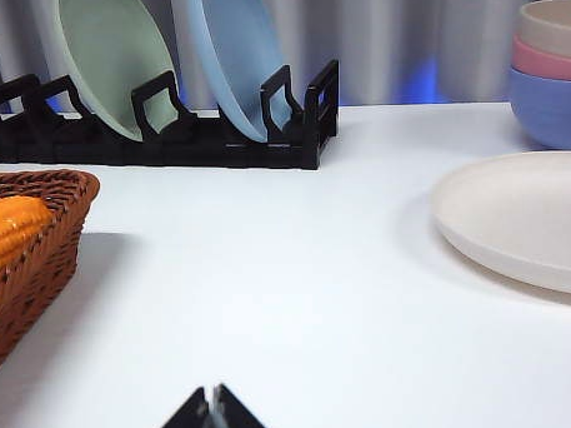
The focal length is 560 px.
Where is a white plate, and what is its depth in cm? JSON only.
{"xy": [522, 213], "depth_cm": 40.5}
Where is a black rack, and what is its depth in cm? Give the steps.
Location: (34, 137)
Edge pixels: (157, 76), (161, 165)
Span in pixels = sqrt((161 - 157)**2 + (165 - 76)**2) = 89 px
Physical span ~ 9.9 cm
Distance from the camera = focal length * physical span / span in pixels = 560 * 9.9 / 89 = 62.3 cm
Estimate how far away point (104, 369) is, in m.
0.31
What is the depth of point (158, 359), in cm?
31.6
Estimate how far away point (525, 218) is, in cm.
39.9
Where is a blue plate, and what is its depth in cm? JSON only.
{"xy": [234, 36], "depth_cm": 57.0}
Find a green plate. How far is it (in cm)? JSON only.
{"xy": [118, 50], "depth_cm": 62.1}
